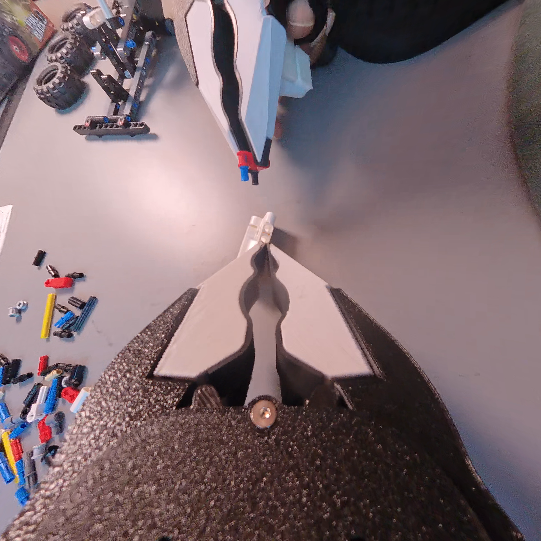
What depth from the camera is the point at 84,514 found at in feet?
0.126

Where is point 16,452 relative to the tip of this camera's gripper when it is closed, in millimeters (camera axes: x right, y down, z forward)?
(-190, 150, 17)

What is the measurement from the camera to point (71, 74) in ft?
0.916

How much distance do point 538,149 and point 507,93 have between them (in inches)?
2.14

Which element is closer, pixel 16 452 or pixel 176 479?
pixel 176 479

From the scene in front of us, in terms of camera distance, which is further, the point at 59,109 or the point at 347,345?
the point at 59,109

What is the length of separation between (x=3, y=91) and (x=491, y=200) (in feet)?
2.018

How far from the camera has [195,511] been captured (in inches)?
1.54

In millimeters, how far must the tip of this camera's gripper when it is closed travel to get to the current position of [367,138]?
120

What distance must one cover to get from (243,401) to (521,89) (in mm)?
277

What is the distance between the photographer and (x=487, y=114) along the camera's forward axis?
160 mm

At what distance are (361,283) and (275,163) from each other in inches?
4.79

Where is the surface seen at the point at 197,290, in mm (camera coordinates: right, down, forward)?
(-31, 9, 97)

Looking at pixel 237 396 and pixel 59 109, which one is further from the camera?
pixel 59 109

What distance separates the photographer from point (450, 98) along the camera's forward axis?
170 mm

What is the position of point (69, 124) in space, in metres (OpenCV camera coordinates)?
(-0.252, -0.182, 0.284)

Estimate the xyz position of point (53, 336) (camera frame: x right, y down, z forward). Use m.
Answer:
(-0.188, 0.057, 0.197)

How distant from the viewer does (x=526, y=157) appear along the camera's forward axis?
14.4 cm

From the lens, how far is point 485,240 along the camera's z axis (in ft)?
0.453

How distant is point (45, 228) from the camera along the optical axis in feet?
0.788

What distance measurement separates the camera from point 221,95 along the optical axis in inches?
5.35

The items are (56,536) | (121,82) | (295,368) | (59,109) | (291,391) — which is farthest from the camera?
(59,109)

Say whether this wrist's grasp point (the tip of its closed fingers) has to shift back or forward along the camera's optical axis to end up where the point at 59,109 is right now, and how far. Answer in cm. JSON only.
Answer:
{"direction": "forward", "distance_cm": 14.6}

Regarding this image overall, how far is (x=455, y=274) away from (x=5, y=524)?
0.348 metres

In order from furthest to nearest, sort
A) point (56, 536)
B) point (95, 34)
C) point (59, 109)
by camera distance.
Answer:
1. point (59, 109)
2. point (95, 34)
3. point (56, 536)

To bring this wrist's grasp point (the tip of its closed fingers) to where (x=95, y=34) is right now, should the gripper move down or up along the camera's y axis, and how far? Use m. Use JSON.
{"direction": "up", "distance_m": 0.223}

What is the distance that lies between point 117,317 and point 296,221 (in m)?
0.165
